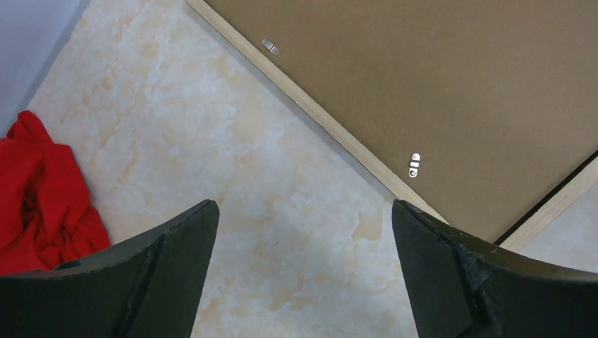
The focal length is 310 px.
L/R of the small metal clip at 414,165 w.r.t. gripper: Right.
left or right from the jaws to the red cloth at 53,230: Left.
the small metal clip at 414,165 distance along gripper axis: 115 millimetres.
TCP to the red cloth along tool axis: 87 millimetres.
